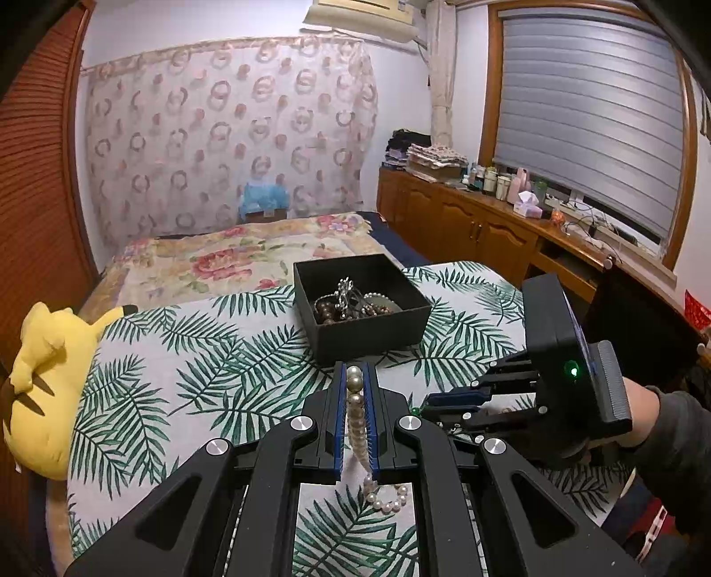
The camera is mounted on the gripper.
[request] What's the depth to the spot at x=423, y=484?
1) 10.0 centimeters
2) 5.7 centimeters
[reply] 2)
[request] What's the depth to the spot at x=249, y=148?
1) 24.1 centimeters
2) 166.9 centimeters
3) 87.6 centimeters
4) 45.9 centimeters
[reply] 2)
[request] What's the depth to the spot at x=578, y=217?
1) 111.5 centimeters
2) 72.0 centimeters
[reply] 1)
